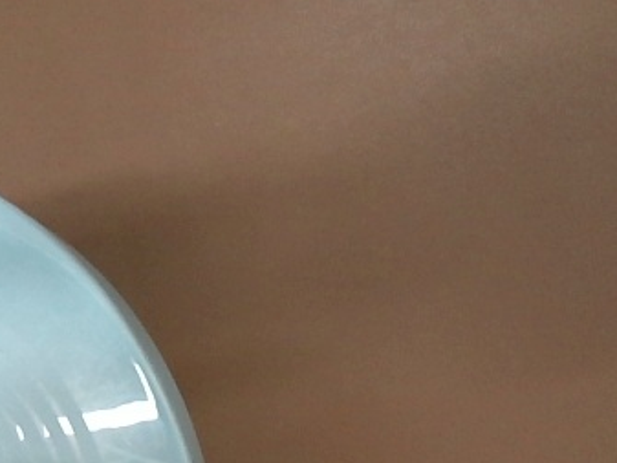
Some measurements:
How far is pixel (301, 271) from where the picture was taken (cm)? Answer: ~44.4 centimeters
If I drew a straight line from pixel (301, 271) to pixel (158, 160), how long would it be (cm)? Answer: ~13.5 centimeters
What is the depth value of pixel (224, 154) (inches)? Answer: ~19.5 inches
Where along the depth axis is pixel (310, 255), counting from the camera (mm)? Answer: ~443 millimeters
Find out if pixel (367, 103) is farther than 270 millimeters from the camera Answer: yes
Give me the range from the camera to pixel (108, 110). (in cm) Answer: ~48.7 centimeters
